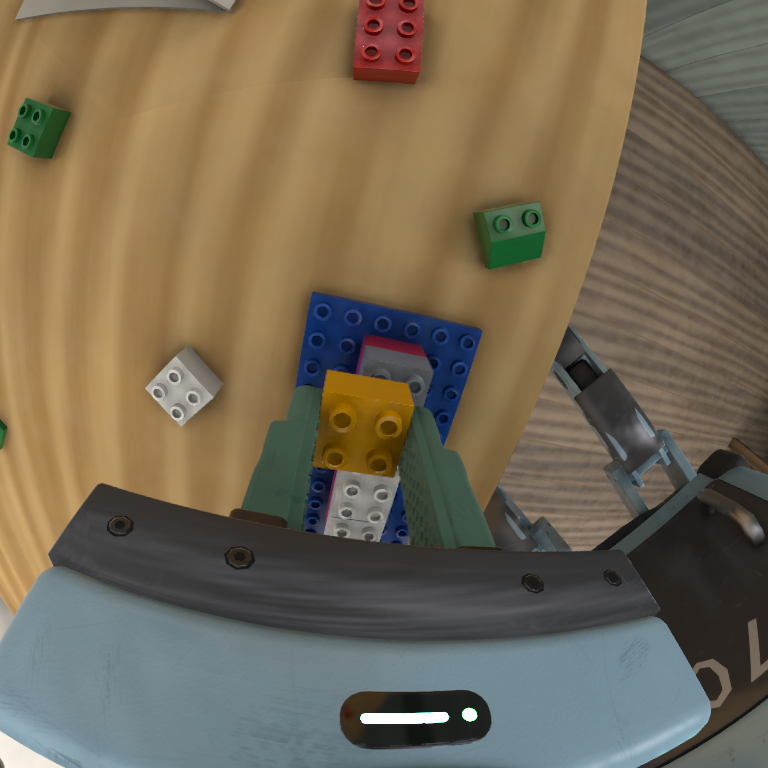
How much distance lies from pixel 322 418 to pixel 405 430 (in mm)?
30

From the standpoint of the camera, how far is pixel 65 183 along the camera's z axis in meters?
0.16

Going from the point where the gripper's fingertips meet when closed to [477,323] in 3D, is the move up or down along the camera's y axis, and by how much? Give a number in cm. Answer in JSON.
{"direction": "up", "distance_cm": 4.8}

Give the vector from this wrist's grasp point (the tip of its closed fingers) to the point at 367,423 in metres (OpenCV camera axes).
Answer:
(0.004, 0.000, -0.016)

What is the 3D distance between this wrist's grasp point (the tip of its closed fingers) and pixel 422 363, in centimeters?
4.9

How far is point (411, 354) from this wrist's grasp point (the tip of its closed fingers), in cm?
5.5

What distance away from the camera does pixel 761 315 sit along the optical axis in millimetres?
1021

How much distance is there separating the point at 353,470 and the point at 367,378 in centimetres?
3.5

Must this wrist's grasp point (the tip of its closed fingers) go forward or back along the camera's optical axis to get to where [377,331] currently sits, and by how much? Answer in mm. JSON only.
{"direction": "forward", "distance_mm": 56}

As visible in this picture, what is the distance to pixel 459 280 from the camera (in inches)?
8.09

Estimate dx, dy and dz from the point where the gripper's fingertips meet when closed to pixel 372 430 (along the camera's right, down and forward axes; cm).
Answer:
(0.5, 0.3, -1.5)

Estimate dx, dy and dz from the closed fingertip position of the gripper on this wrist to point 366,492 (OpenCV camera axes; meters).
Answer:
(0.000, 0.045, 0.052)

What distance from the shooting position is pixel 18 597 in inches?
12.96

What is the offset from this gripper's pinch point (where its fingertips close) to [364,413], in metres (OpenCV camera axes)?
(0.003, -0.003, -0.018)

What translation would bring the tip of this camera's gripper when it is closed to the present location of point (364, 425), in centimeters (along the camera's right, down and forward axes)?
(0.2, 0.1, -1.6)

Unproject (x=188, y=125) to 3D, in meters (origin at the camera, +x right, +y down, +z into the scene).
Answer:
(-0.105, -0.138, 0.159)

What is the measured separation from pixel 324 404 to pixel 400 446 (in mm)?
32

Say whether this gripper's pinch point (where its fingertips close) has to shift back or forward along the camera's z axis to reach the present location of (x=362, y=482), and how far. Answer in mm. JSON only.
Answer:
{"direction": "forward", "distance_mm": 49}

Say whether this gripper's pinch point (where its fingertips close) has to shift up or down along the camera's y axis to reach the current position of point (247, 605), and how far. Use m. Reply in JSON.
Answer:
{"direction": "down", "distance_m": 0.017}

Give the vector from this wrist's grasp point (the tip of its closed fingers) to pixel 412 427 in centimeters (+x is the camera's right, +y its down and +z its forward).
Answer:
(1.9, 0.2, -1.7)
